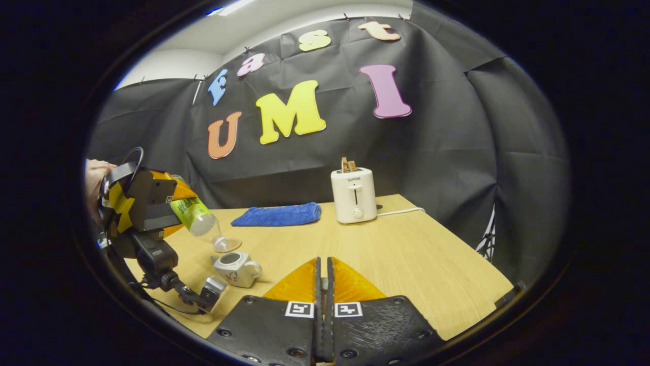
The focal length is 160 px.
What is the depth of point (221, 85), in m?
0.808
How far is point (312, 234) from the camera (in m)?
0.438
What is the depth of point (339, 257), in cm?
30.6
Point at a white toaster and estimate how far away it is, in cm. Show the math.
Pixel: (353, 183)
Opposite edges: (334, 198), (374, 192)
Size in pixels = sqrt((374 - 334)**2 + (198 - 192)**2) = 40 px
True size ~ 11.9 cm
Distance = focal length * true size / size in pixels = 160 * 11.9 / 40 = 47.6 cm
